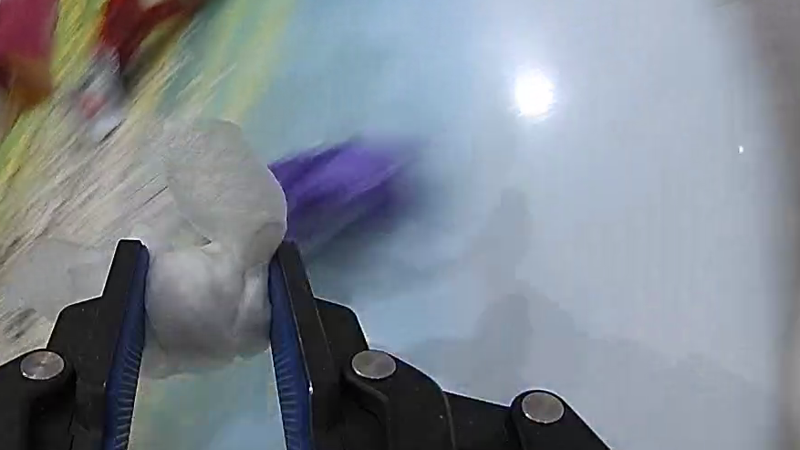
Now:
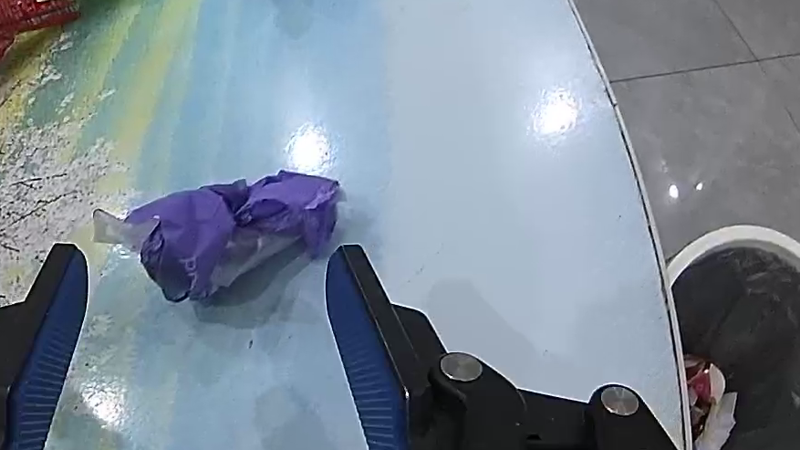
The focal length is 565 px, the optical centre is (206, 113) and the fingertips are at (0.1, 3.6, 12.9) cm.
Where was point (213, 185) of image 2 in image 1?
[274, 163]
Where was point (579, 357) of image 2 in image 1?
[679, 335]
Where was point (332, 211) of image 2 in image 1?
[408, 178]
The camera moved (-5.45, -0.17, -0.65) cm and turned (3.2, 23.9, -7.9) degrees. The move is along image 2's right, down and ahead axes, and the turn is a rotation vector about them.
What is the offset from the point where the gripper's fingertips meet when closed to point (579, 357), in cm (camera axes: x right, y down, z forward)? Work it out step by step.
Same point in image 1: (679, 335)
Lens distortion: large, but it has little effect on this depth
Corrected for the turn = (679, 335) rotated by (-3.2, -23.9, 7.9) degrees = (347, 362)
Disparity in x = 347 − 579 = -232 px
Pixels from centre = 347 − 206 = 141 px
Depth = (focal length × move right − pixels from centre × move ahead) ÷ disparity = (565 × (-5.45) − 141 × (-0.65)) ÷ (-232) = (-3079.25 − (-91.65)) ÷ (-232) = -2987.6 ÷ (-232) = 12.9 cm
Right of the camera ≈ 11.1 cm
Down from the camera ≈ 7.2 cm
From the fingertips = (right, down, depth) − fingertips = (11.1, 7.2, 12.9) − (0.1, 3.6, 12.9) = (11.0, 3.6, 0.0) cm
Would closing now pinch that exact spot? no
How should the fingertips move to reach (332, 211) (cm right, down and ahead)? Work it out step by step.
Same point in image 1: (408, 178)
Lens distortion: small
Corrected for the turn = (408, 178) rotated by (-3.2, -23.9, 7.9) degrees = (153, 216)
Disparity in x = 153 − 332 = -179 px
Pixels from centre = 153 − 206 = -53 px
Depth = (focal length × move right − pixels from centre × move ahead) ÷ disparity = (565 × (-5.45) − (-53) × (-0.65)) ÷ (-179) = (-3079.25 − 34.45) ÷ (-179) = -3113.7 ÷ (-179) = 17.4 cm
Right of the camera = (x − centre x) × depth ÷ focal length = (332 − 206) × 17.4 ÷ 565 = 3.9 cm
Down from the camera = (y − centre y) × depth ÷ focal length = (211 − 113) × 17.4 ÷ 565 = 3.0 cm
From the fingertips = (right, down, depth) − fingertips = (3.9, 3.0, 17.4) − (0.1, 3.6, 12.9) = (3.8, -0.6, 4.5) cm
Would closing now pinch that exact spot? no
